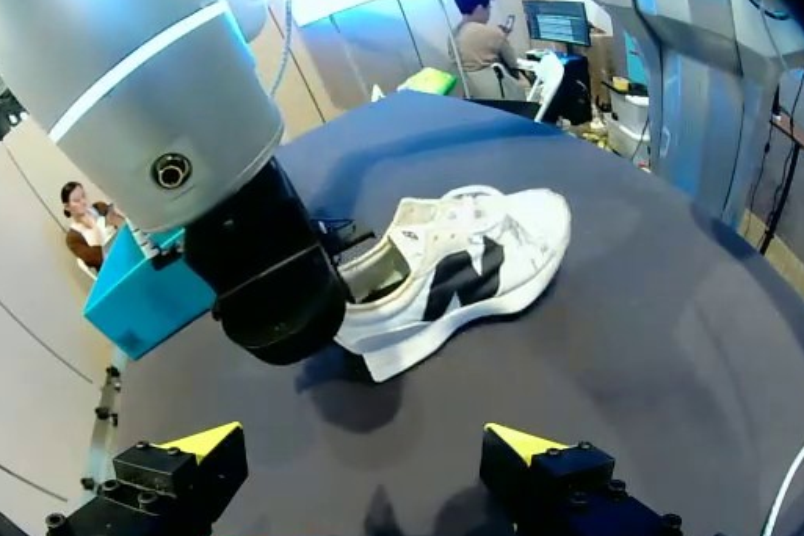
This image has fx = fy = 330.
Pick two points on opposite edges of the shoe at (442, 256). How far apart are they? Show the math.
Physical size: about 12.7 cm
Edges: (413, 199), (474, 318)
Size in pixels = sqrt((474 - 413)^2 + (318 - 199)^2) = 134 px
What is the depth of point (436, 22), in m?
1.621
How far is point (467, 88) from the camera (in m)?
1.699
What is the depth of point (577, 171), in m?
0.424
